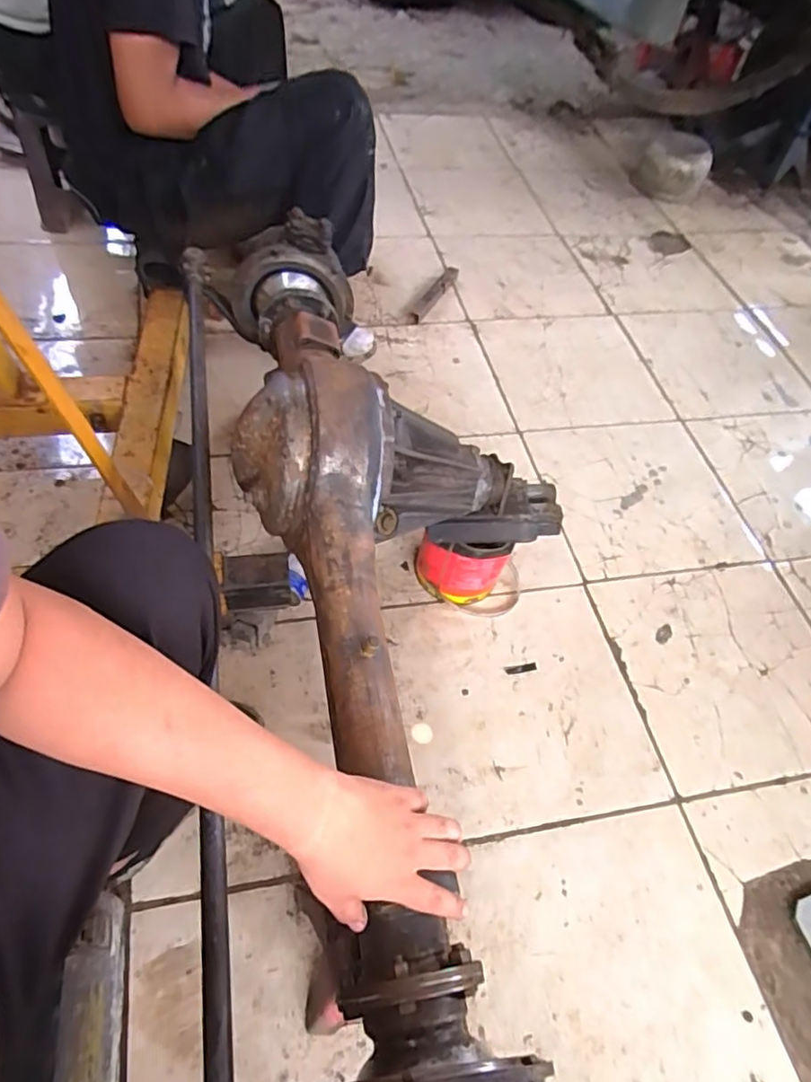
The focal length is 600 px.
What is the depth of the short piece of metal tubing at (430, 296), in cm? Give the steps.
Endpoints: (456, 268), (409, 322)
Real size ≈ 18.4 cm
Size in the image = √((456 - 409)² + (322 - 268)²) = 72 px
Depth = focal length · real size / size in the image = 600 · 18.4 / 72 = 153.3 cm
